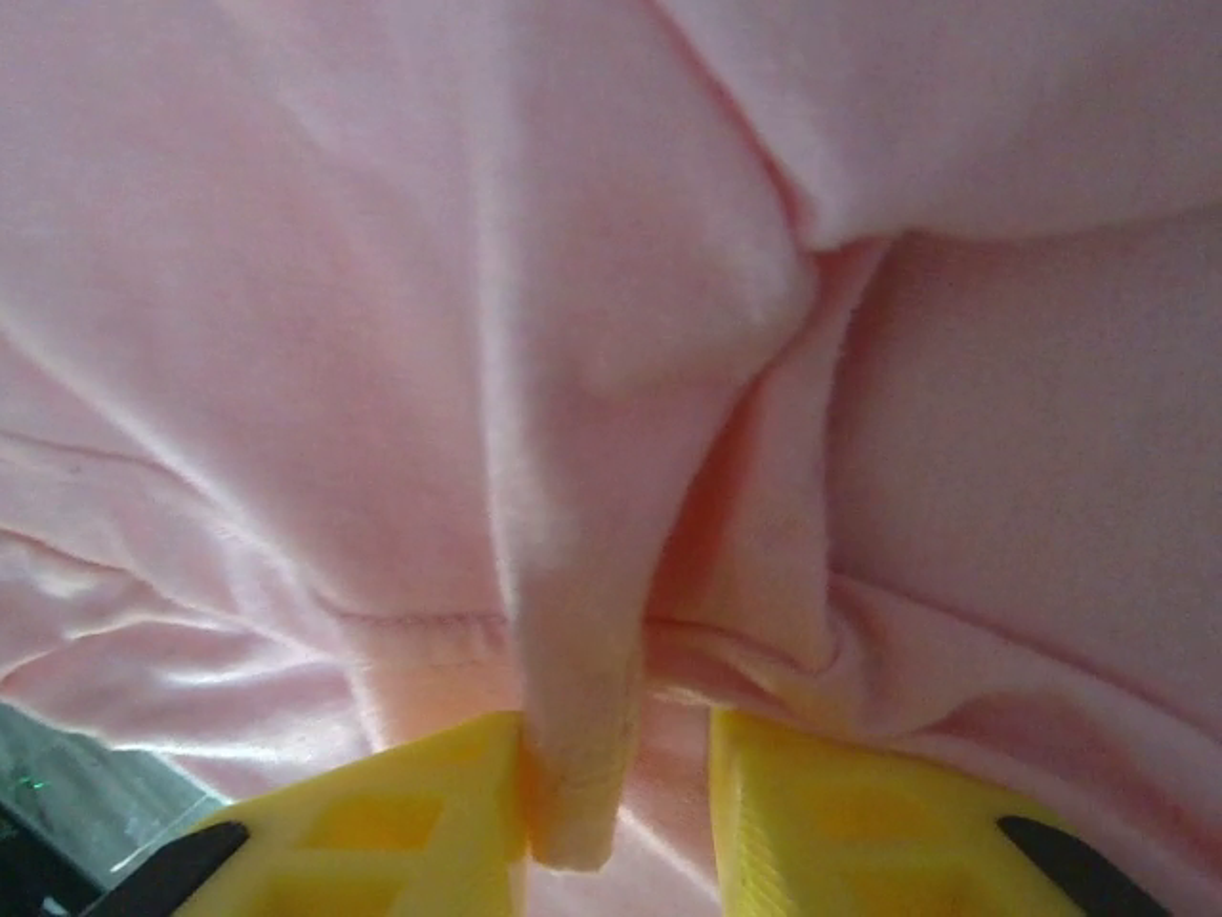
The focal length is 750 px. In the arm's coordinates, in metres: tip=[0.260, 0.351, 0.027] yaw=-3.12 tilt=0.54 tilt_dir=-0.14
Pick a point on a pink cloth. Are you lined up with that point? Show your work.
Pink cloth: at (690, 352)
Where the gripper would land: (621, 741)
Offset right in the picture ≈ 0.009 m
Offset up in the picture ≈ 0.051 m
Picture right, in the arm's axes = (cos(yaw), sin(yaw)) = (cos(-3.12), sin(-3.12)) = (-1.000, -0.022)
Picture up, in the arm's axes = (-sin(yaw), cos(yaw)) = (0.022, -1.000)
Move = offset right · picture right + offset up · picture up = 0.009 · (-1.000, -0.022) + 0.051 · (0.022, -1.000) = (-0.008, -0.051) m
Goal = tip + move = (0.260, 0.351) + (-0.008, -0.051) = (0.252, 0.300) m
Distance to move = √((-0.008)² + (-0.051)²) = 0.052 m
Lined up (within 0.02 m)? 0.052 ≥ 0.02, so no
